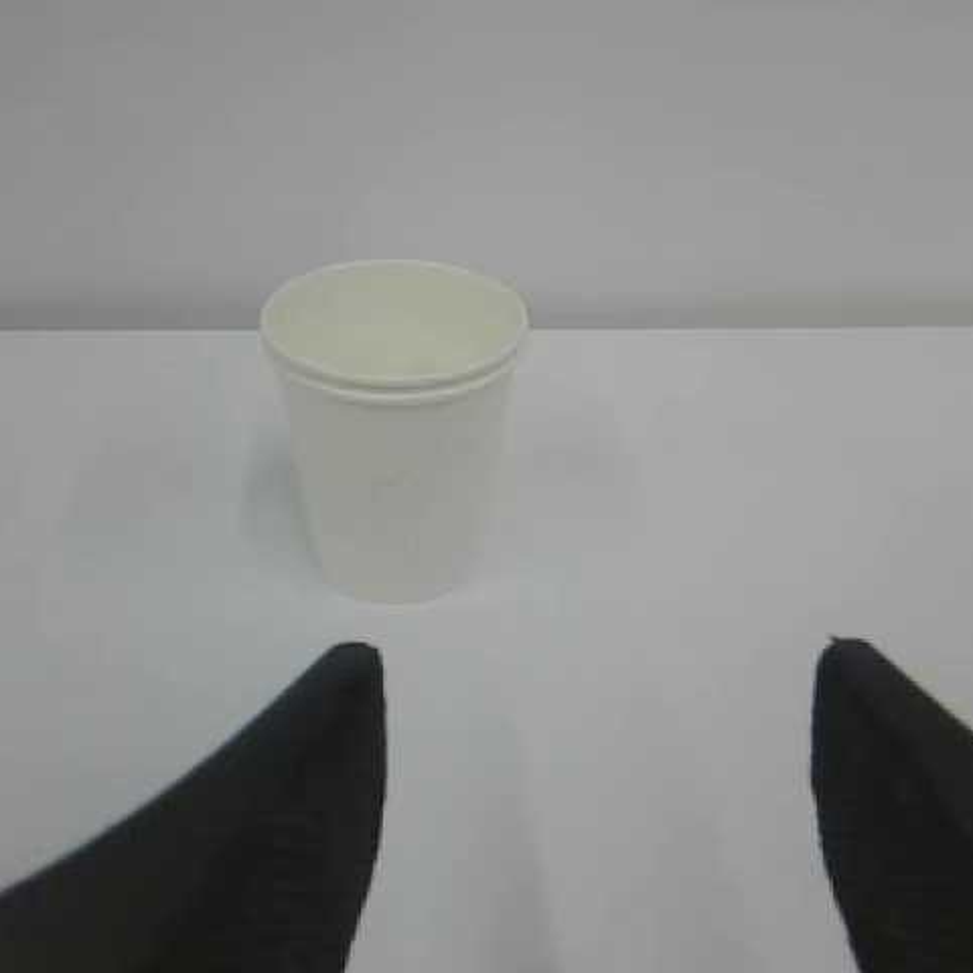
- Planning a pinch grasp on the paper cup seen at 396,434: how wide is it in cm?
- I'd estimate 6.1 cm.
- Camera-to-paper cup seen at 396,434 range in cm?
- The depth is 26.2 cm.
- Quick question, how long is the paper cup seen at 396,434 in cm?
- I'd guess 10.2 cm.
